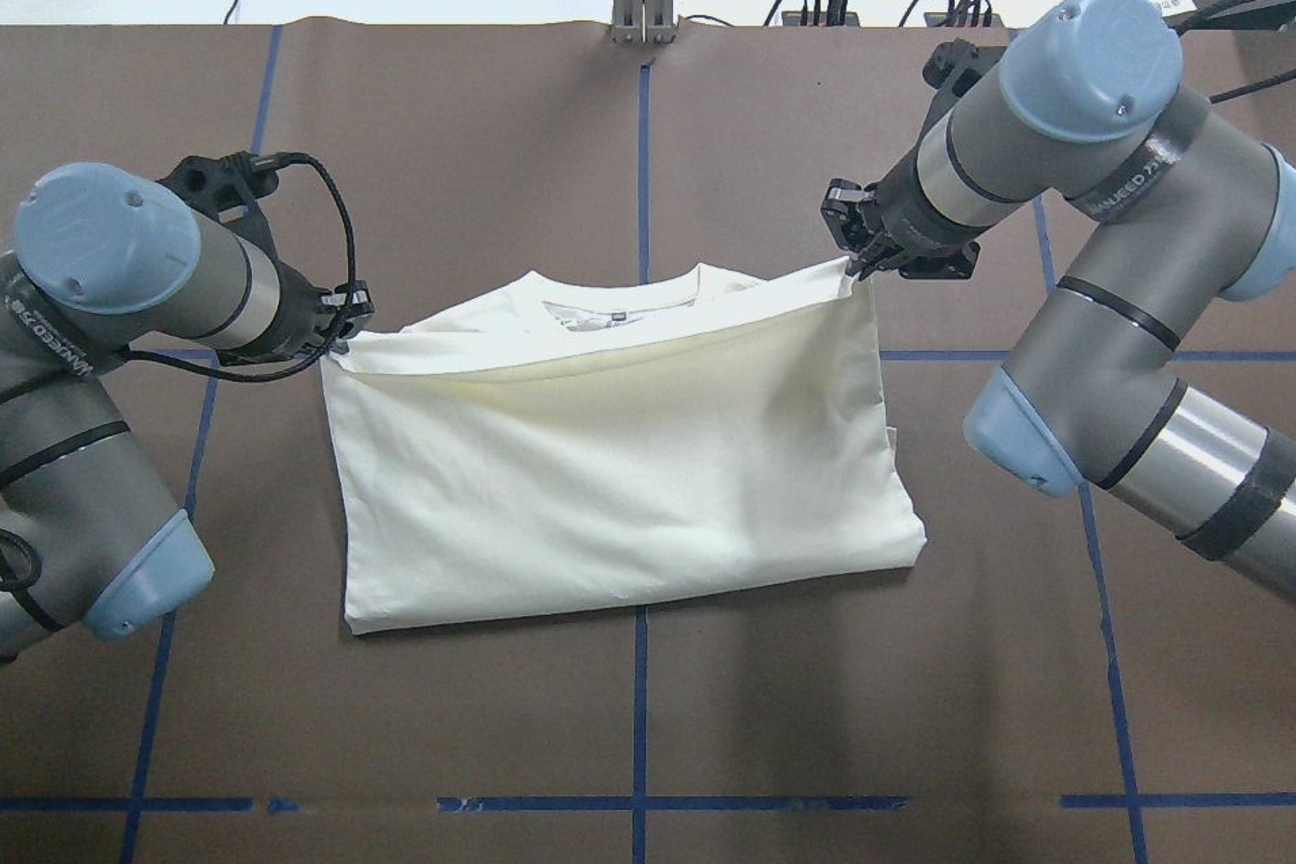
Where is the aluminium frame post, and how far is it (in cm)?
(642, 12), 99.0 cm
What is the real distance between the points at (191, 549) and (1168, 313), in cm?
57.0
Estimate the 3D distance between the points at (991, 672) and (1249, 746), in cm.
21.5
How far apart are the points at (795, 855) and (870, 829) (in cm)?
6.4
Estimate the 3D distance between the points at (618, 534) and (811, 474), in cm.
17.8
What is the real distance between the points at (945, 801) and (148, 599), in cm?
59.5
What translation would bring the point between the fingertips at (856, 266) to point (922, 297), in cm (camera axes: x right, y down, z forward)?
9.2, 0.2, 13.4
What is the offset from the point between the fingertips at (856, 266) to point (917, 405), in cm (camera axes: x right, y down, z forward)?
7.6, 11.1, 9.3
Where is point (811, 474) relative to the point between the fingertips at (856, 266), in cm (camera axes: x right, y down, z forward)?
-3.1, 17.5, 4.0
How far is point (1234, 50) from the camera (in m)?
1.03
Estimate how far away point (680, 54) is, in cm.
102.5
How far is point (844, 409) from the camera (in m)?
0.85
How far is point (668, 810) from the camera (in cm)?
75.7
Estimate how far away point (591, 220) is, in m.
0.95
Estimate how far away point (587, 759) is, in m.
0.77
